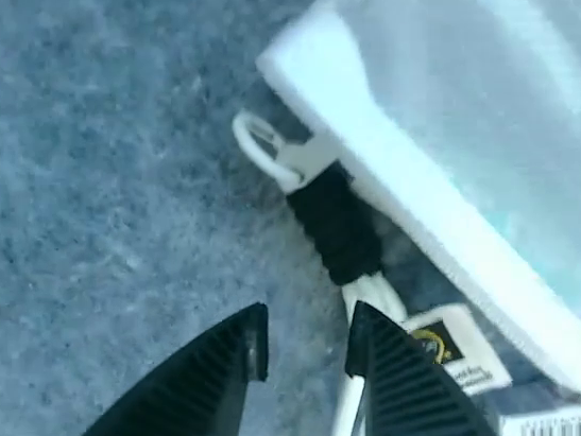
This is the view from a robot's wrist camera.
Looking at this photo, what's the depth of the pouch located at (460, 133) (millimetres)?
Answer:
136 millimetres
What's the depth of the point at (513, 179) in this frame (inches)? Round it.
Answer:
5 inches
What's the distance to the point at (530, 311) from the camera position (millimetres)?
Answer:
127 millimetres
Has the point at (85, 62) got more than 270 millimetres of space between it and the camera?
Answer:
no
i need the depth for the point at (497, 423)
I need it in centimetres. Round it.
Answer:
14 centimetres
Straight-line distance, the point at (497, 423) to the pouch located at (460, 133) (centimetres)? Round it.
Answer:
9 centimetres
